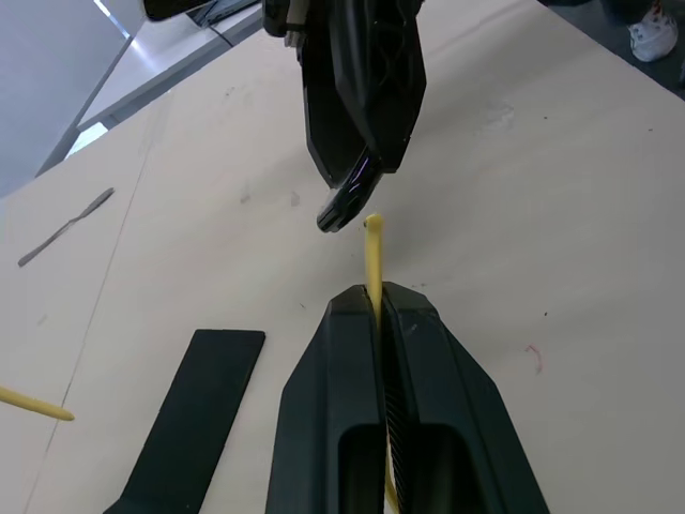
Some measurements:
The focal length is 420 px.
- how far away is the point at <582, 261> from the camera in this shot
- 16.7 cm
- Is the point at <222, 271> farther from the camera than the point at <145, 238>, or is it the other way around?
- the point at <145, 238>
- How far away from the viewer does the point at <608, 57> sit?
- 22.8 cm
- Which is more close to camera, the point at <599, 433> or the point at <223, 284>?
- the point at <599, 433>
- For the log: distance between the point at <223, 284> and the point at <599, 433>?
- 21.9 cm
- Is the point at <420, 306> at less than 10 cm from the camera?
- yes
